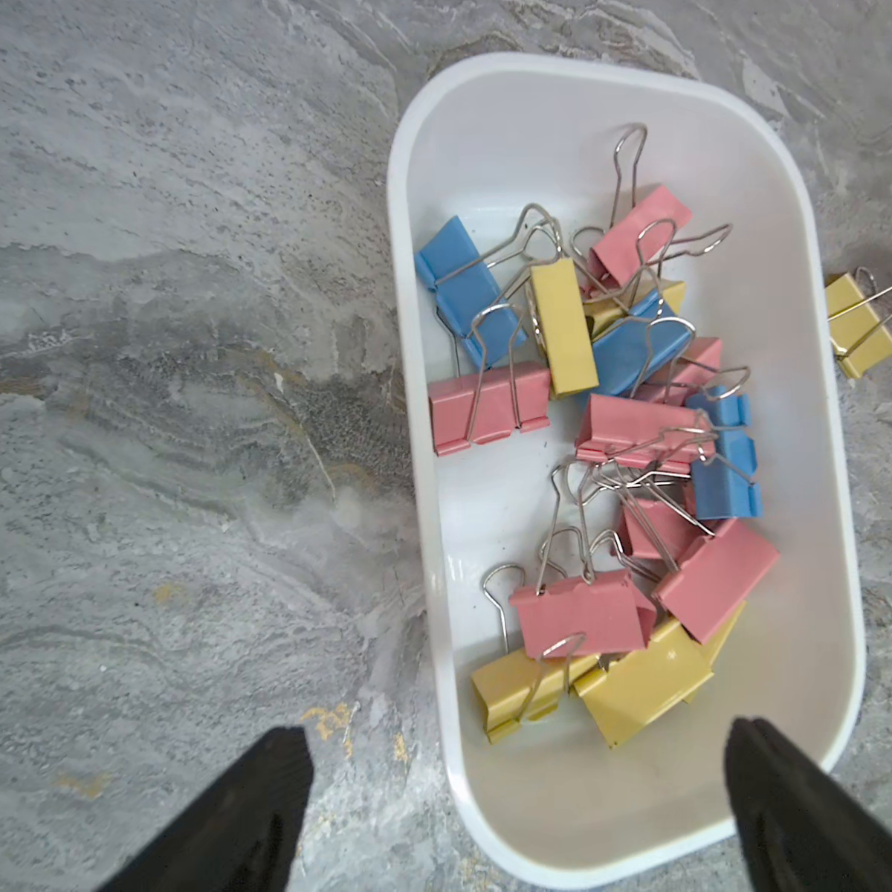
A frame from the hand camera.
how far should the hand go to the side and up or down to be in front of the shallow white plastic storage box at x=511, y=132
=> left: 0 in, up: 4 in
Is the pastel clips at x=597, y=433 on the gripper's line, within 0.6 in? Yes or no?
=> no
